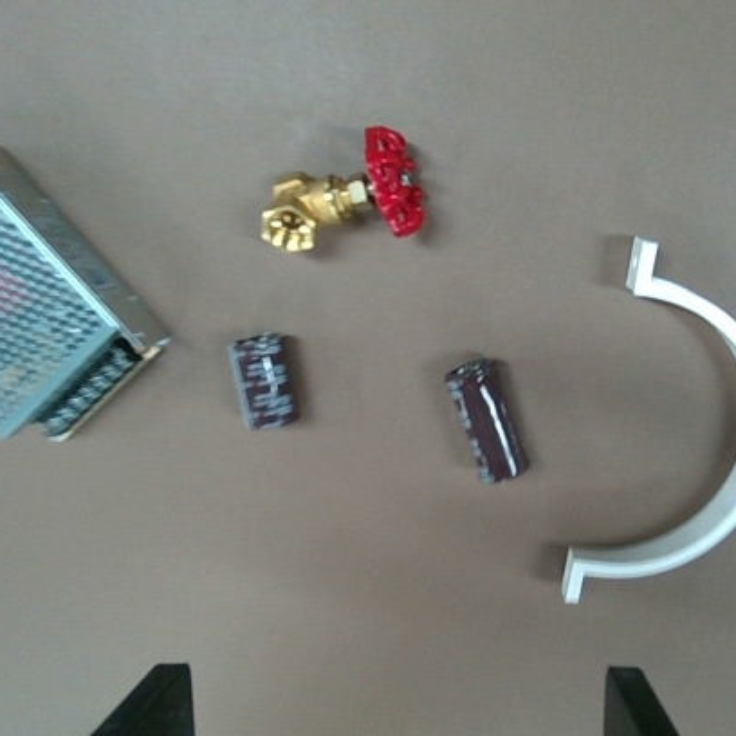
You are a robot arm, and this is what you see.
If the image were flipped only top to bottom, which side of the white curved bracket would the brass valve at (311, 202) be on, right or left?

left

Suppose the dark brown can-shaped electrolytic capacitor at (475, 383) is centered in the frame; which way should the camera turn to center the brass valve instead, left or right?

left

If the camera image were flipped horizontally, on which side of the dark brown can-shaped electrolytic capacitor would the white curved bracket appear, left or right?

left

